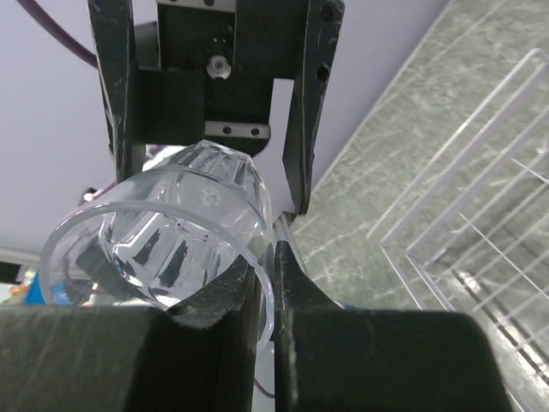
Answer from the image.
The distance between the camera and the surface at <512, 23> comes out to 0.485 m.
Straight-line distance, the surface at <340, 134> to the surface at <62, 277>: 0.704 m.
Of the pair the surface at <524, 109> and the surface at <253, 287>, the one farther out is the surface at <524, 109>.
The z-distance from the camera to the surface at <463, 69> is 0.535 m.
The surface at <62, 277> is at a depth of 0.130 m.
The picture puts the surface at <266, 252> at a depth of 0.128 m.
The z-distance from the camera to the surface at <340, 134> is 0.771 m.
